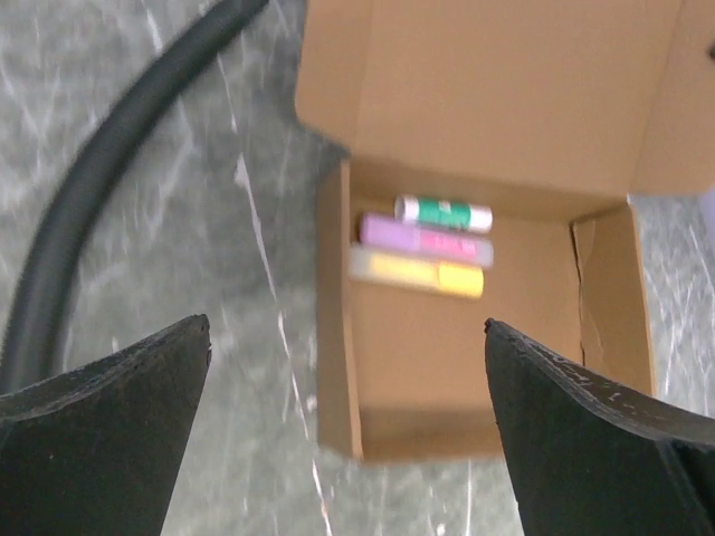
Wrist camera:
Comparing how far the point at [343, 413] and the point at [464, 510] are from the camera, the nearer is the point at [343, 413].
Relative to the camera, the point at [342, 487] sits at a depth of 0.326 metres.
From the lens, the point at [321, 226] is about 0.342 metres away.
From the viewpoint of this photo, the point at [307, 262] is 0.345 metres away.
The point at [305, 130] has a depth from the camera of 0.365 metres.
